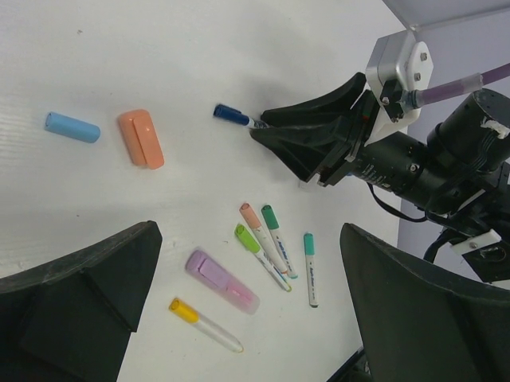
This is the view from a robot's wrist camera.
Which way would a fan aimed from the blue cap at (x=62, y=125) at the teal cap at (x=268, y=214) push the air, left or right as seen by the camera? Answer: right
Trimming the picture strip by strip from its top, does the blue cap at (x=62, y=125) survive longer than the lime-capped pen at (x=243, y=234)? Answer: no
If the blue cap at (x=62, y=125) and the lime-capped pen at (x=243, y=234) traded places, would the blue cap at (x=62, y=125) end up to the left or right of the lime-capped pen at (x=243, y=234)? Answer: right
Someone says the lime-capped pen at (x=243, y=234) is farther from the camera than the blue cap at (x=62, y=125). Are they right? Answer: yes
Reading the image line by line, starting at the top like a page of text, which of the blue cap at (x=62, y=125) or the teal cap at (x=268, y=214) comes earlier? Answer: the blue cap
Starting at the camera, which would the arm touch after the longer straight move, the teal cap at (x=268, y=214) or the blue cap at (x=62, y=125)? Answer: the teal cap
